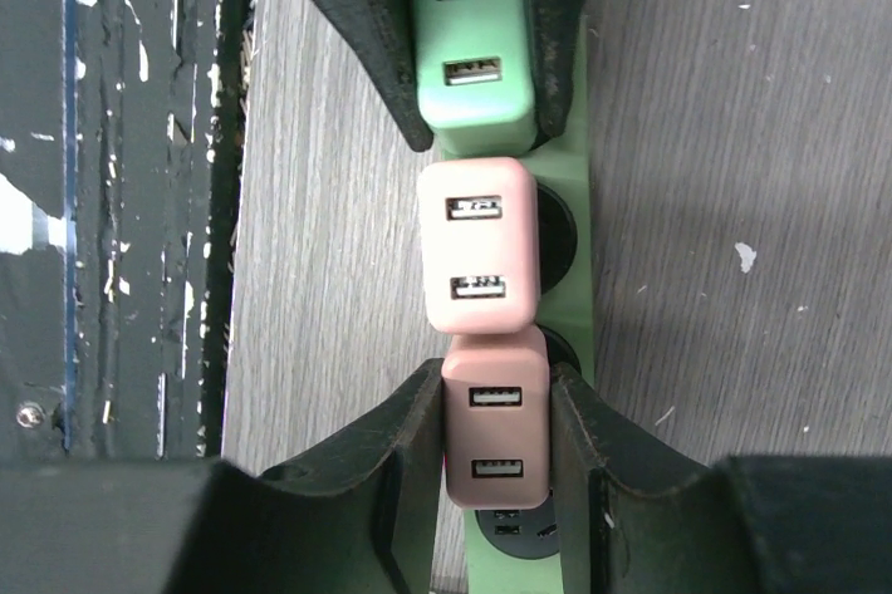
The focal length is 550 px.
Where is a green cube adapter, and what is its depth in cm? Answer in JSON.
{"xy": [474, 50], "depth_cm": 11.6}
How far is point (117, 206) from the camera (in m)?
0.22
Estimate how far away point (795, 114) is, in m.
0.18
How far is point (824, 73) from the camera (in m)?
0.18
